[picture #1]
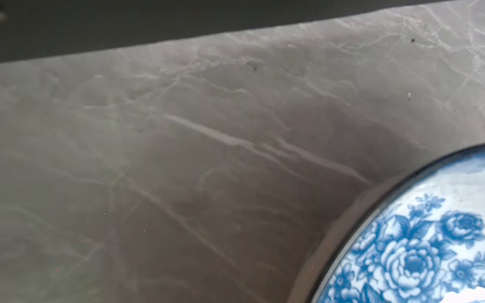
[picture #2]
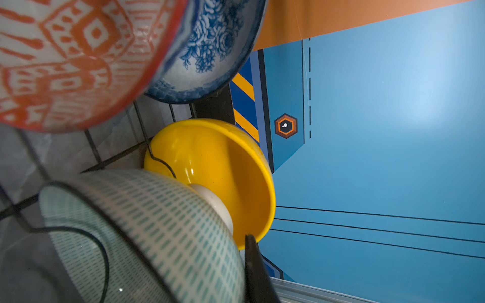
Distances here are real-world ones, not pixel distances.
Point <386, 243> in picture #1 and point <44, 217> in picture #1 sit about 0.114 m from each other.
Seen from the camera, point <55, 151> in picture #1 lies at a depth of 0.128 m.
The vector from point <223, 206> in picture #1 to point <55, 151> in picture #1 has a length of 0.056 m.
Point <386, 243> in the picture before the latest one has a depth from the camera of 0.127 m.
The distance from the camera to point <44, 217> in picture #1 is 0.128 m.
